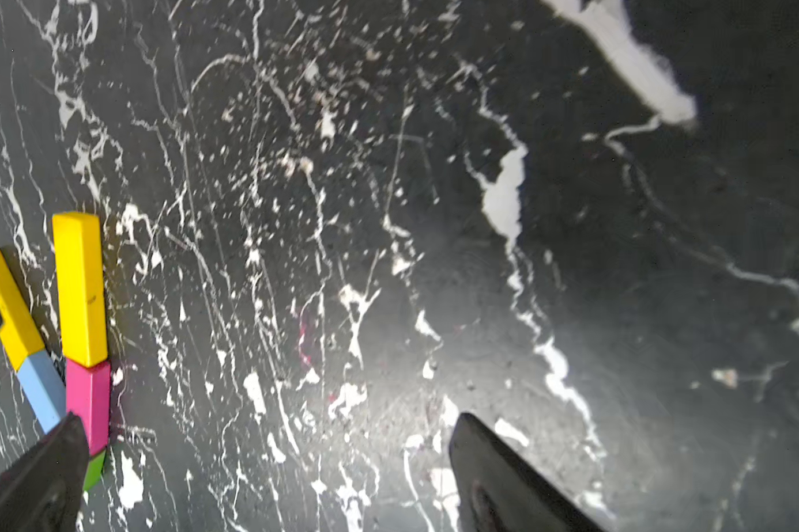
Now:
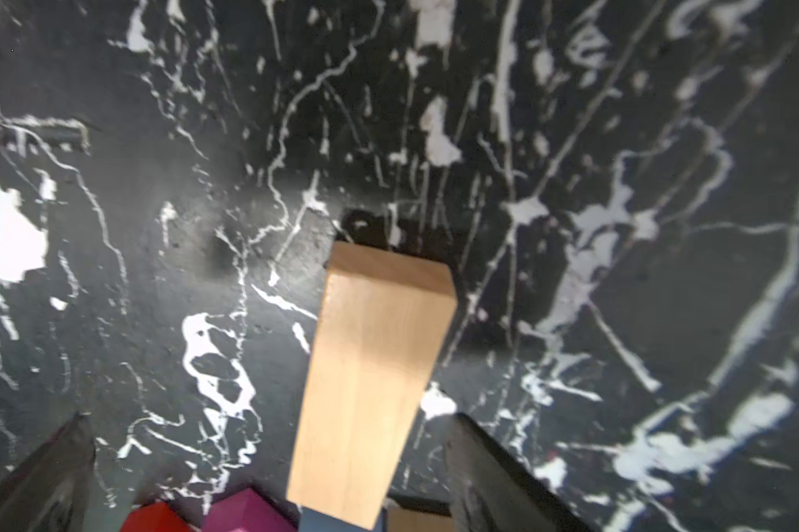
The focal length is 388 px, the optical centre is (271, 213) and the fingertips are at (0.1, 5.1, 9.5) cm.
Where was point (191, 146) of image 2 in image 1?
[192, 445]
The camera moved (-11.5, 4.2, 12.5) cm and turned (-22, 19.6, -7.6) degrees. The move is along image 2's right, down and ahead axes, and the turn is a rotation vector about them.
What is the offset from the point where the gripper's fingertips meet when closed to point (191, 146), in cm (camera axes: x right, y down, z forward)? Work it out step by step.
Match in image 1: (192, 445)
Lens distortion: small
Without the rotation = (192, 445) rotated by (22, -19.6, 7.6) degrees = (37, 270)
Shift in x = 37 - 191 = -154 px
Pixels from centre = 37 - 271 = -234 px
Depth = (focal length * move right - pixels from centre * move ahead) / shift = (388 * (-11.5) - (-234) * 12.5) / (-154) = (-4462 - (-2925)) / (-154) = -1537 / (-154) = 10.0 cm
Right of the camera = (x - centre x) * depth / focal length = (191 - 271) * 10.0 / 388 = -2.1 cm
Down from the camera = (y - centre y) * depth / focal length = (146 - 213) * 10.0 / 388 = -1.7 cm
From the fingertips = (right, down, depth) - fingertips = (-2.1, -1.7, 10.0) - (0.1, 5.1, 9.5) = (-2.2, -6.8, 0.5) cm
Between the fingers? no
